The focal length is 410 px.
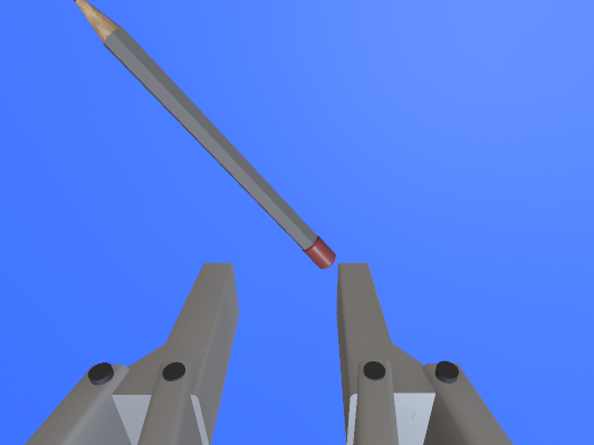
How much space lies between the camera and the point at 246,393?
243mm

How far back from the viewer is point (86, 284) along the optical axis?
0.685 feet

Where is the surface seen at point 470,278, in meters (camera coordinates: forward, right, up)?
(0.197, 0.085, -0.027)

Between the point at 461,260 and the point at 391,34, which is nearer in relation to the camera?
the point at 391,34

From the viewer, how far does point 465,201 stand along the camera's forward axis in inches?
6.99

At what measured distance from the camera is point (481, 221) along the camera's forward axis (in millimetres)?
182

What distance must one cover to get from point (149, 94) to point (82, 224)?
0.071m

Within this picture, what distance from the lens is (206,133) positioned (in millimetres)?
159

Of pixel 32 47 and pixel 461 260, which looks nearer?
pixel 32 47

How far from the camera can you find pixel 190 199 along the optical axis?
0.601 ft

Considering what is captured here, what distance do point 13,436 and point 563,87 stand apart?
36.0 centimetres

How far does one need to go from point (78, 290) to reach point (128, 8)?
0.135 metres

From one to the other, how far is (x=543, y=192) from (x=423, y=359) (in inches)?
4.27

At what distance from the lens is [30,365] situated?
0.238 metres

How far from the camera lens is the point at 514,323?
21.0 cm

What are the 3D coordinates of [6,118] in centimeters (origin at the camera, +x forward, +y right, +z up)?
(17.0, -11.5, 4.1)

